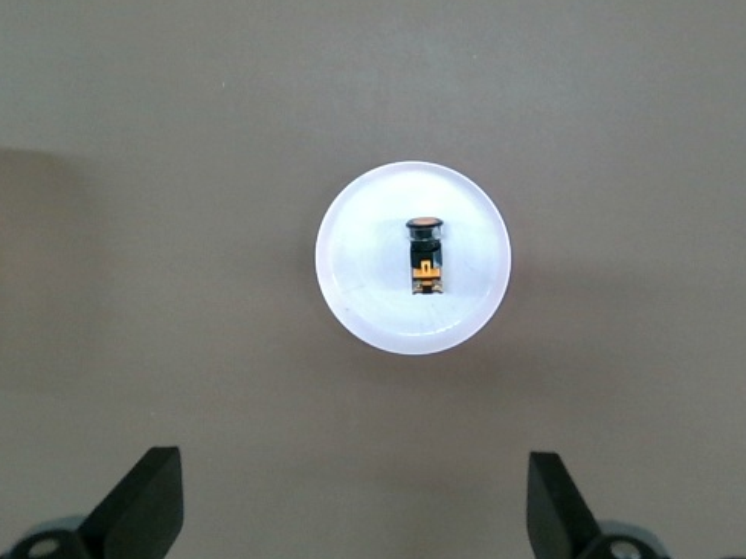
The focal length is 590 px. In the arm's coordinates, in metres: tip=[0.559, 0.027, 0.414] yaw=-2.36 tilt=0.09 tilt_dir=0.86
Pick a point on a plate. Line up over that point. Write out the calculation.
Plate: pixel (365, 289)
Spot straight below the gripper: (420, 265)
Gap right in the picture ≈ -0.056 m
Gap up in the picture ≈ -0.028 m
Picture right, in the arm's axes = (cos(yaw), sin(yaw)) = (cos(-2.36), sin(-2.36)) = (-0.710, -0.704)
Picture up, in the arm's axes = (-sin(yaw), cos(yaw)) = (0.704, -0.710)
Move = gap right × picture right + gap up × picture up = -0.056 × (-0.710, -0.704) + (-0.028) × (0.704, -0.710) = (0.020, 0.059) m
Goal = tip + move = (0.559, 0.027) + (0.020, 0.059) = (0.579, 0.086) m
Length of the move = √(0.020² + 0.059²) = 0.062 m
Lined up before the move (within 0.02 m)? 0.062 ≥ 0.02, so no
